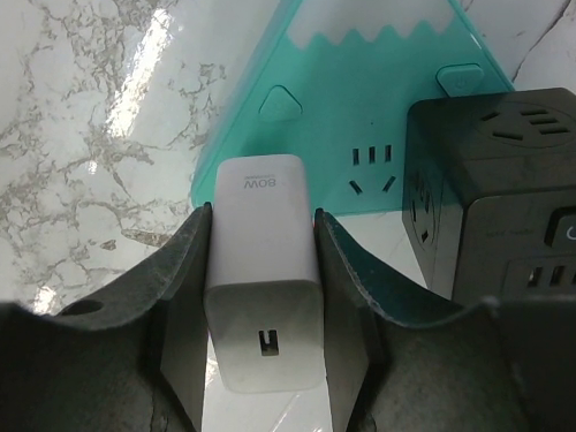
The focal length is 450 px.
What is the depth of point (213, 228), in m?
0.130
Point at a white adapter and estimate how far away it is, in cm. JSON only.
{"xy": [263, 288], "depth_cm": 11.4}
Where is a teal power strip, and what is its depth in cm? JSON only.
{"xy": [368, 37], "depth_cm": 15.5}
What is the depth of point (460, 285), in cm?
13.0
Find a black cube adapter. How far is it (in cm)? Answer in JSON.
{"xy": [523, 181], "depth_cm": 11.7}
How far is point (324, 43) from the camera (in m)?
0.156
